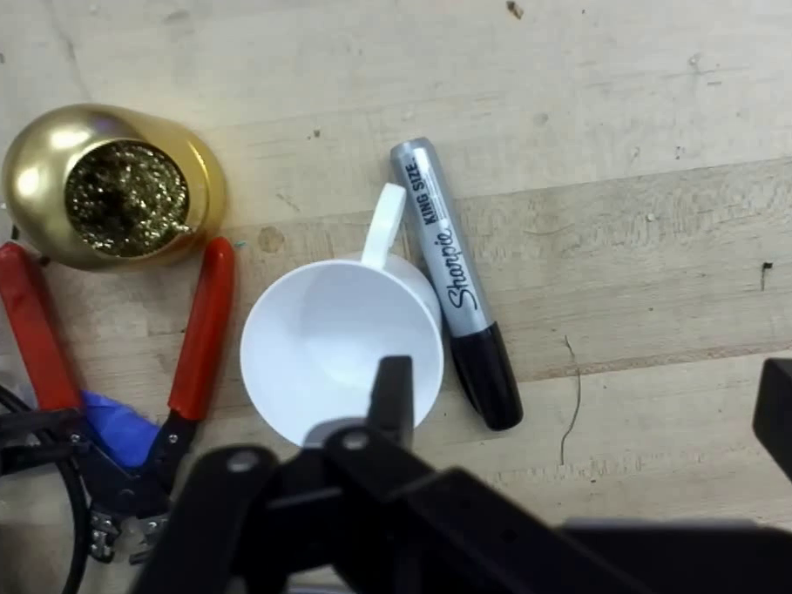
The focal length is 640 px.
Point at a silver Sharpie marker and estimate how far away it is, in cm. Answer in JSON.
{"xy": [450, 261], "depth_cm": 28.4}
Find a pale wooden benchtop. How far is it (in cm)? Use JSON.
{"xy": [734, 87], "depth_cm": 29.1}
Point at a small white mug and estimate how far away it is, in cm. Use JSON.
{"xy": [323, 321], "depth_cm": 29.7}
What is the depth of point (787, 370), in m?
0.15
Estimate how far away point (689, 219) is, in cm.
30.2
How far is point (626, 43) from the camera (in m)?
0.29
